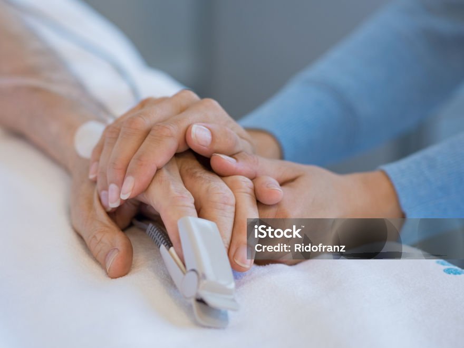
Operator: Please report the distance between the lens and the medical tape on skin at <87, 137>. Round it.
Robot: About 49 cm from the camera.
